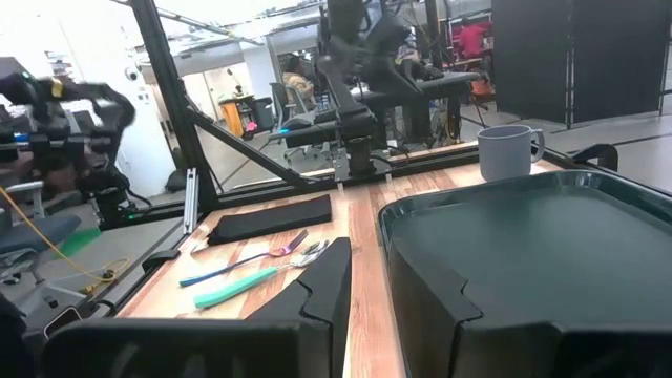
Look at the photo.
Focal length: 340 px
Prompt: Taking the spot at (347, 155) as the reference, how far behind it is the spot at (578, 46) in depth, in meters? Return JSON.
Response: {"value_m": 2.77}

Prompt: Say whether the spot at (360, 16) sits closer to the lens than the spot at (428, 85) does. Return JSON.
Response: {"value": true}

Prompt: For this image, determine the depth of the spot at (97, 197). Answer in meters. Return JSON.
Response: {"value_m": 0.79}

